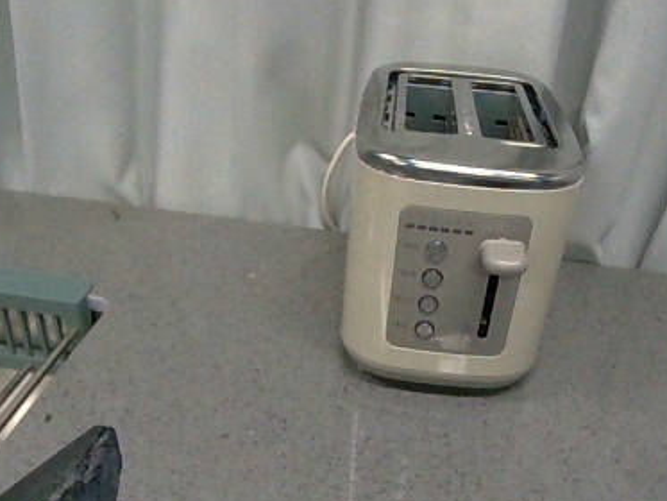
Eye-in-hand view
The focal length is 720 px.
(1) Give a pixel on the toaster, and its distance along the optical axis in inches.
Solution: (x=467, y=231), 17.9 inches
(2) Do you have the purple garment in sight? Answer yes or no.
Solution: no
